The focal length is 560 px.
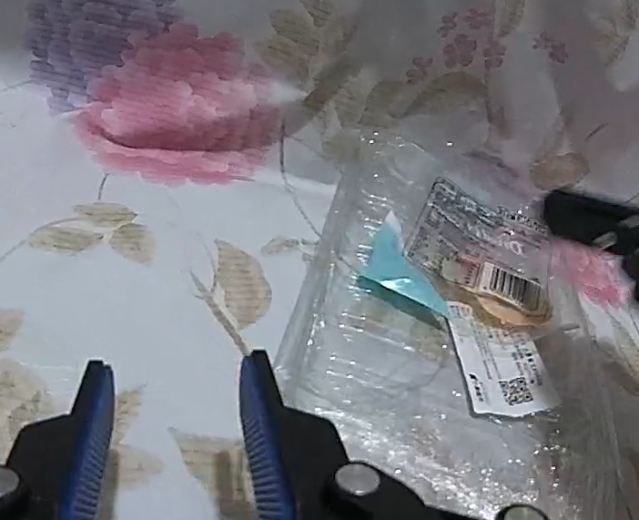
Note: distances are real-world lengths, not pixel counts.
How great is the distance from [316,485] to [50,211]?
0.189m

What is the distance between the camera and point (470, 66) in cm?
30.6

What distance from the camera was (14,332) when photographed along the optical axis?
0.171 m

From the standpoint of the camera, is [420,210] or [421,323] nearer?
[421,323]

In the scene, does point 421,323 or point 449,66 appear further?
point 449,66

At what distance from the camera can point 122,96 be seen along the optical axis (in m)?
0.279

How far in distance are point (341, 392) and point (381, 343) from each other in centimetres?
3.2

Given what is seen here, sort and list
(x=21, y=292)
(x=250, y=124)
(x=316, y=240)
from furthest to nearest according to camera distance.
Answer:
(x=250, y=124)
(x=316, y=240)
(x=21, y=292)

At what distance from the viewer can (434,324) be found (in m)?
0.236

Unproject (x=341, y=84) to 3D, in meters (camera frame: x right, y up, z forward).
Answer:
(0.015, 0.094, 0.294)

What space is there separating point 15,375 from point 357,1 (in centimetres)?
22.8

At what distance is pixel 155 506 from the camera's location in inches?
5.72

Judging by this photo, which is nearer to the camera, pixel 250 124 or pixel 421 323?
pixel 421 323

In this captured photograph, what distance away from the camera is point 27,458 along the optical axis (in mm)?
81

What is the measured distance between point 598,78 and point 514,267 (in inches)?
6.41

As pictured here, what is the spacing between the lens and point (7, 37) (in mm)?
249

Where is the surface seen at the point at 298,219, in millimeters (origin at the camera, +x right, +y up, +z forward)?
(-10, 19, 270)

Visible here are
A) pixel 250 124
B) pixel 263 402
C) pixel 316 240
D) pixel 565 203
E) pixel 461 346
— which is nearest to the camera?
pixel 263 402

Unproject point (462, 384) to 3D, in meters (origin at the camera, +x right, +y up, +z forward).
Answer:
(0.058, -0.048, 0.215)

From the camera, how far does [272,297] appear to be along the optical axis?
0.739ft

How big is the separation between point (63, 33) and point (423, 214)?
0.674 ft

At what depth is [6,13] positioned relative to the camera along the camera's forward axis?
23.7 cm

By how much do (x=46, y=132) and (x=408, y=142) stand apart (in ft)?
0.678
